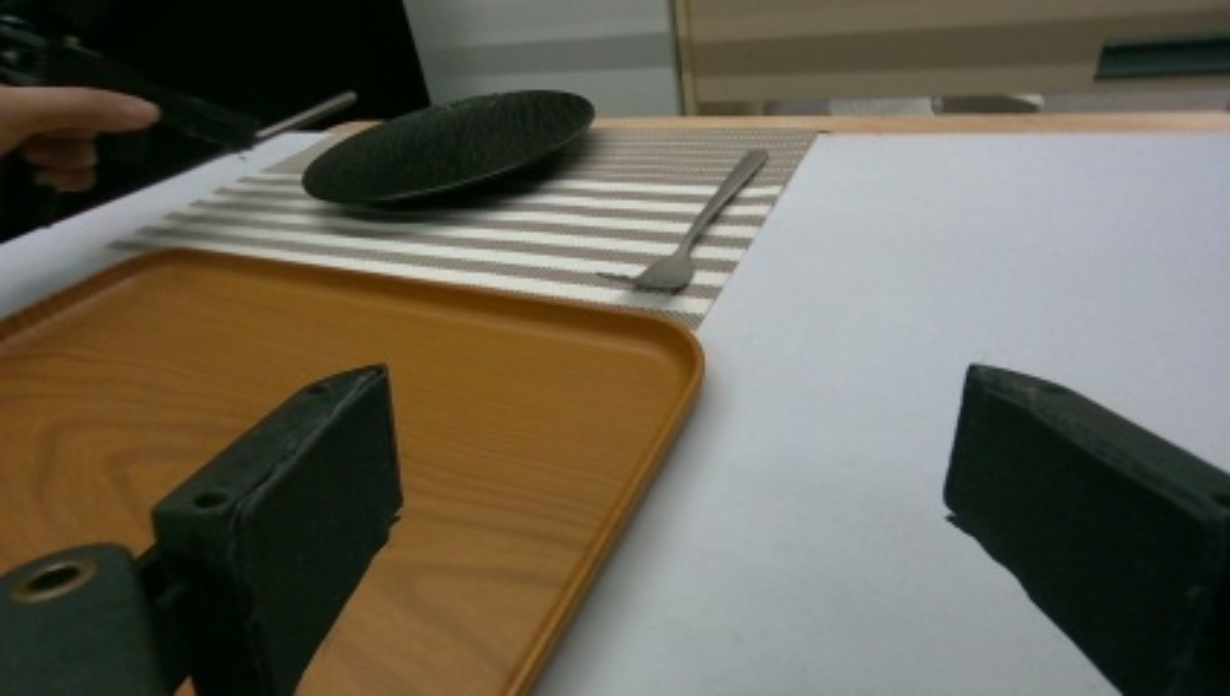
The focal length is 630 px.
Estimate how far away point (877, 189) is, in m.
0.33
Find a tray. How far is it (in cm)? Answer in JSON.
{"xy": [543, 384], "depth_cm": 23.5}
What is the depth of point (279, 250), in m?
0.38
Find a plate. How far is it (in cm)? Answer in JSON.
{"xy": [442, 152], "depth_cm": 47.2}
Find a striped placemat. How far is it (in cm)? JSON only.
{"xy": [590, 213], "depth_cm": 35.6}
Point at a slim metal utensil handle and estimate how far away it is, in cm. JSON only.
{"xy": [752, 160], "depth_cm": 37.7}
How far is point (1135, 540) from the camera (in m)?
0.07
